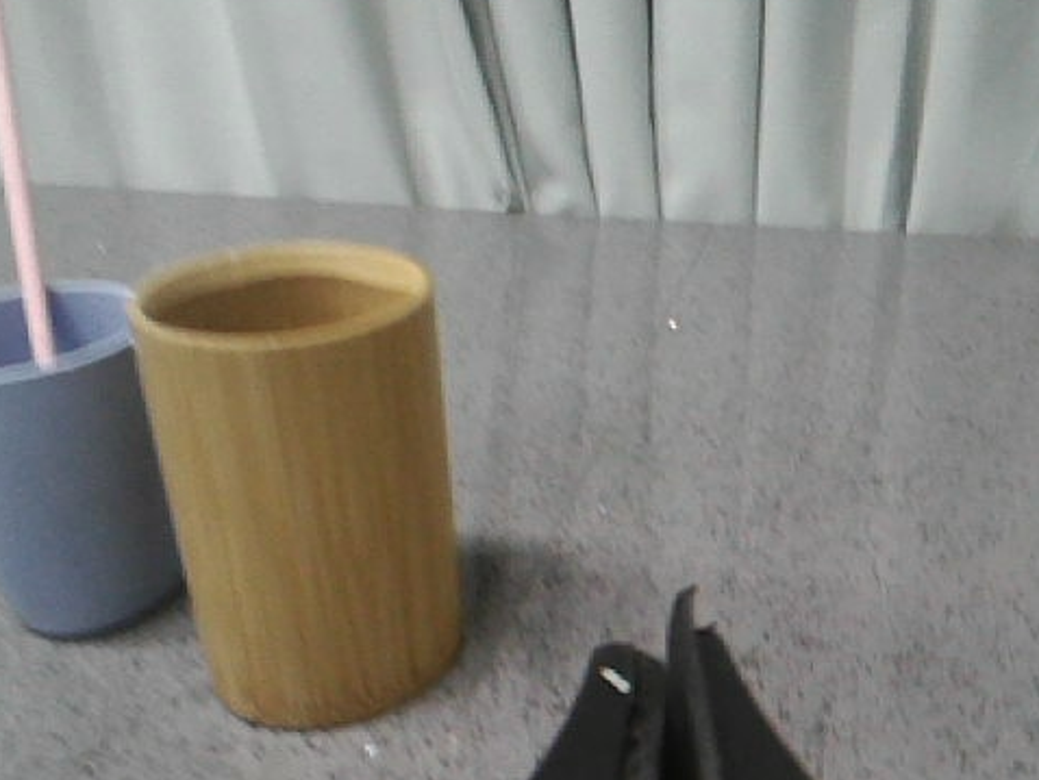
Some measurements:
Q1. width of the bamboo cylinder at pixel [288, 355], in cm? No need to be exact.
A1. The physical width of the bamboo cylinder at pixel [288, 355] comes out to 8cm.

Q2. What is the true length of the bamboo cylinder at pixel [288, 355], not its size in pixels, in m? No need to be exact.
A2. The maximum extent of the bamboo cylinder at pixel [288, 355] is roughly 0.15m.

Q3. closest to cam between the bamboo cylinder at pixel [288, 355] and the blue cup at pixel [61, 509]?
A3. Checking the bamboo cylinder at pixel [288, 355] against the blue cup at pixel [61, 509], the one with less depth is the bamboo cylinder.

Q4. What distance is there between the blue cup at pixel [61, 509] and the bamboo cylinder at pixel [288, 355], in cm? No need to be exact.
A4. Straight-line distance, the blue cup at pixel [61, 509] to the bamboo cylinder at pixel [288, 355]: 12cm.

